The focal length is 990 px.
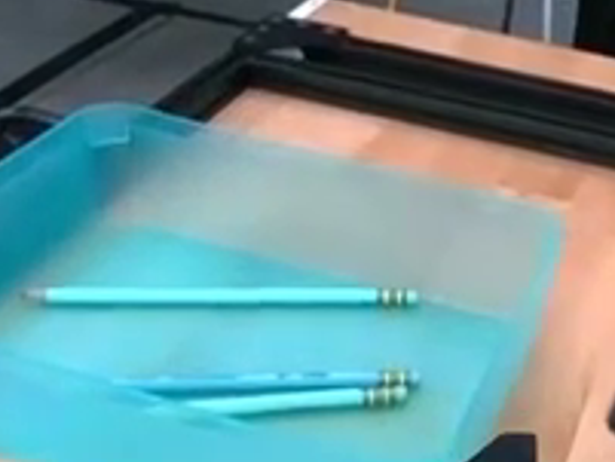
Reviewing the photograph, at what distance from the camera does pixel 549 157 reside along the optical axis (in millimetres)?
652

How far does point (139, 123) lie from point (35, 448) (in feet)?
0.641

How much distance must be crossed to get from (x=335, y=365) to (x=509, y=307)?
9.6 centimetres

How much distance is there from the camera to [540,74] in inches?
29.39

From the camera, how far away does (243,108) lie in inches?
27.52

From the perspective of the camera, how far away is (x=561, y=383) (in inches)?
18.30

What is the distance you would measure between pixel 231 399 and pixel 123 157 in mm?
165

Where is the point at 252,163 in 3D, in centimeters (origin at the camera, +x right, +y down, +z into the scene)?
(-2.5, -3.4, 54.2)

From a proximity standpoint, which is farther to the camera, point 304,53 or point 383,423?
point 304,53

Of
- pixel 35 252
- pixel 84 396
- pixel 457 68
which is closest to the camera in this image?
pixel 84 396

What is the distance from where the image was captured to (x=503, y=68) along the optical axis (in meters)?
0.753

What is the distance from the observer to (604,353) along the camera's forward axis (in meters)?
0.483

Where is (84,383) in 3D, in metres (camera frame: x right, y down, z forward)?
(-0.078, 0.057, 0.389)

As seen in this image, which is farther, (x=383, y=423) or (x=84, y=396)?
(x=383, y=423)

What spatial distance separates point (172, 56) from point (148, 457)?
9.056 ft

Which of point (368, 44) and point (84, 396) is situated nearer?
point (84, 396)

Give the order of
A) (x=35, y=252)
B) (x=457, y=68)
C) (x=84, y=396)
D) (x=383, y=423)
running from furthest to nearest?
(x=457, y=68), (x=35, y=252), (x=383, y=423), (x=84, y=396)

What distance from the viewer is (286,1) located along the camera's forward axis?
3.452 meters

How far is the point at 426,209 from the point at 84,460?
0.203 m

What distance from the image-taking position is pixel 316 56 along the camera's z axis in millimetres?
746

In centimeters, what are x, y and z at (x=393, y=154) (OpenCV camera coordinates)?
(5.7, -4.9, 65.0)

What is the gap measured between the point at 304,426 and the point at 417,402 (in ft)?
0.173

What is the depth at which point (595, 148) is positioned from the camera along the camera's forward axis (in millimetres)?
640
